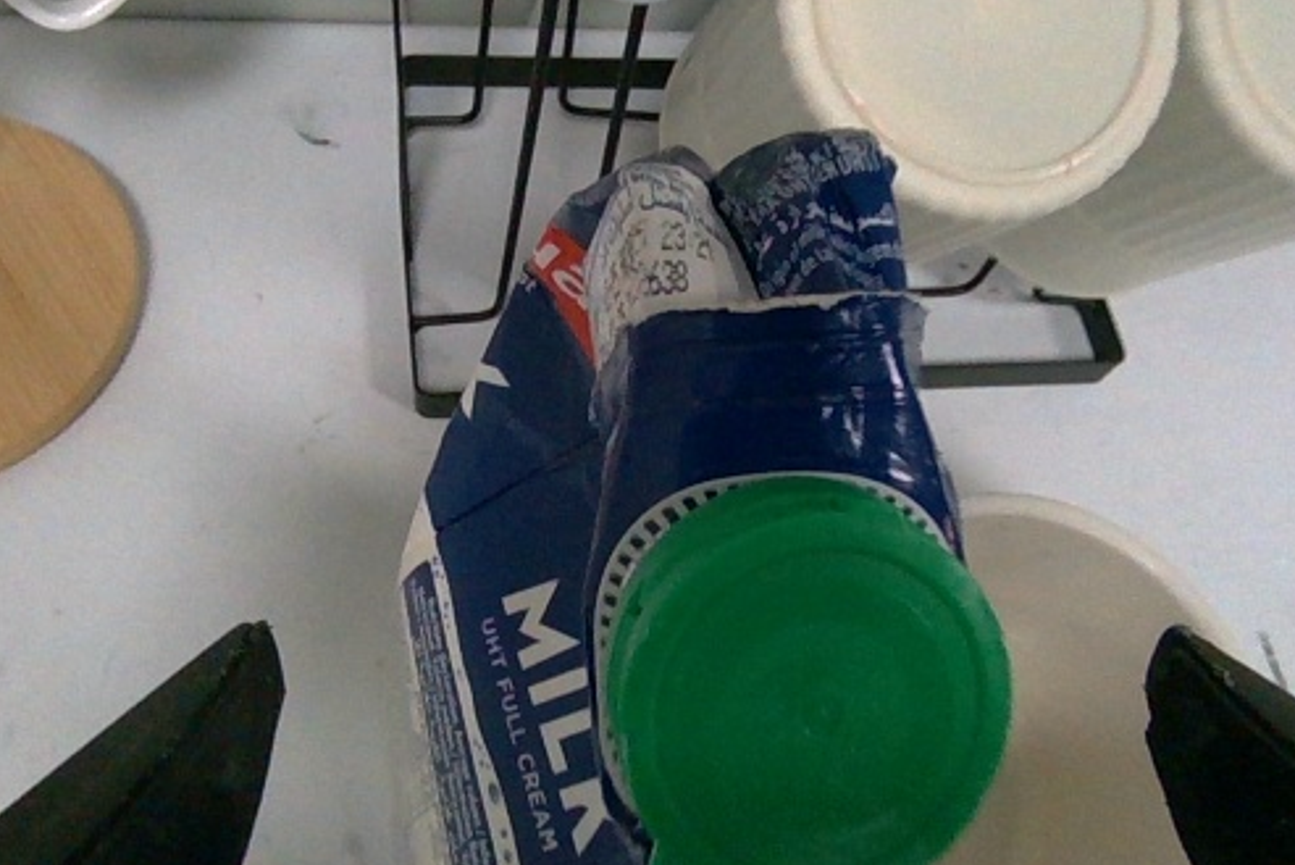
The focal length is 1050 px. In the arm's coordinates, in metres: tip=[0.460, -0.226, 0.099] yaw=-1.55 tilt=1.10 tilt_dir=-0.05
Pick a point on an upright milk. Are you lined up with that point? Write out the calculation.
Upright milk: pixel (679, 637)
Going straight down, the gripper lands at: (690, 634)
Error right in the image ≈ -0.008 m
Error up in the image ≈ -0.013 m
Image right, in the arm's axes = (cos(yaw), sin(yaw)) = (cos(-1.55), sin(-1.55)) = (0.021, -1.000)
Image up, in the arm's axes = (-sin(yaw), cos(yaw)) = (1.000, 0.021)
Move = error right × image right + error up × image up = -0.008 × (0.021, -1.000) + (-0.013) × (1.000, 0.021) = (-0.013, 0.008) m
Goal = tip + move = (0.460, -0.226) + (-0.013, 0.008) = (0.447, -0.218) m
Length of the move = √((-0.013)² + 0.008²) = 0.015 m
Lined up (within 0.02 m)? 0.015 < 0.02, so yes
